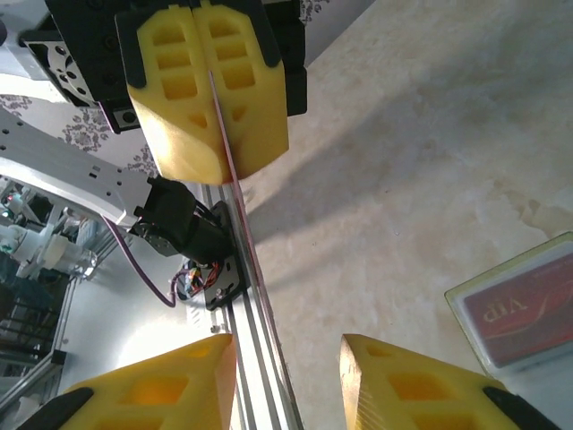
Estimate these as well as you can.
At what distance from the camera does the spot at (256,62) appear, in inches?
5
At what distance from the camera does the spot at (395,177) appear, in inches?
16
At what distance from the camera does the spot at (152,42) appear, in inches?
5
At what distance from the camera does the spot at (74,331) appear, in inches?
31
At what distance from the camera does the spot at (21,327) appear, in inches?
108
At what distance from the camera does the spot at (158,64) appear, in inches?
4
